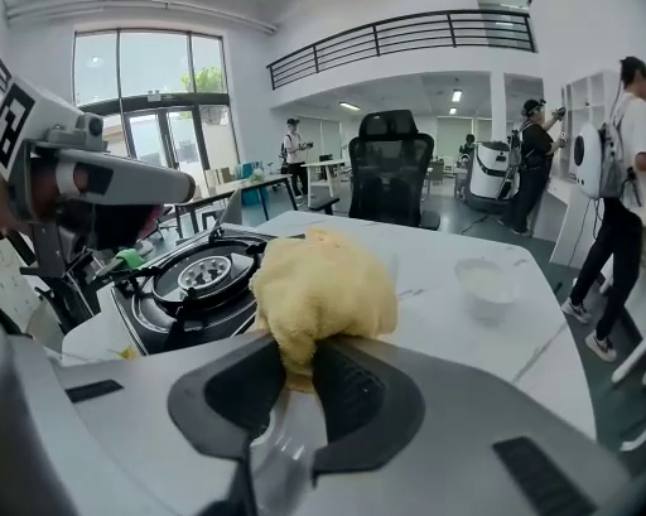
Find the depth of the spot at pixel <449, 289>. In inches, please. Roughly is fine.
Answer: The spot at pixel <449, 289> lies at roughly 11 inches from the camera.
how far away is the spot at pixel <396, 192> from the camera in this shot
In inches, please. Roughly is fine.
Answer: The spot at pixel <396, 192> has a depth from the camera of 43 inches.
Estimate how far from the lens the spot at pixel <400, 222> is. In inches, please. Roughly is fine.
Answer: The spot at pixel <400, 222> sits 45 inches from the camera.
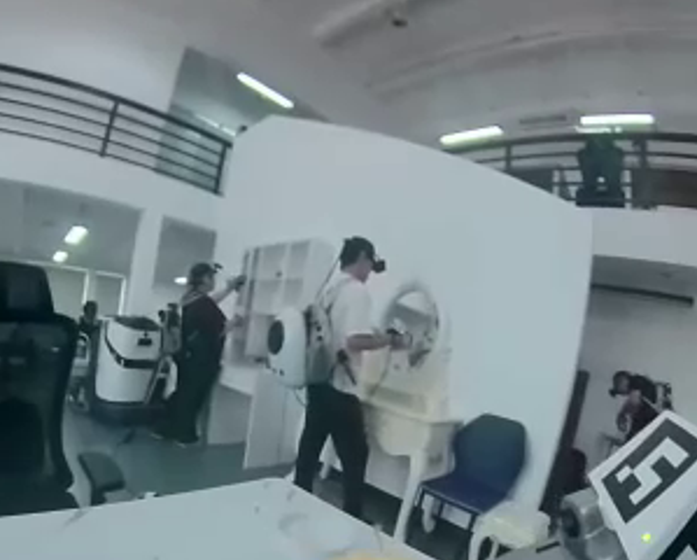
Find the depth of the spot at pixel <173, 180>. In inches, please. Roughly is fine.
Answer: The spot at pixel <173, 180> lies at roughly 161 inches from the camera.
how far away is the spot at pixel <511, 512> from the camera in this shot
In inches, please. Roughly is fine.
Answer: The spot at pixel <511, 512> has a depth from the camera of 57 inches.
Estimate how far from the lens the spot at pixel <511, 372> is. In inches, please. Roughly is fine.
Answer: The spot at pixel <511, 372> sits 78 inches from the camera.
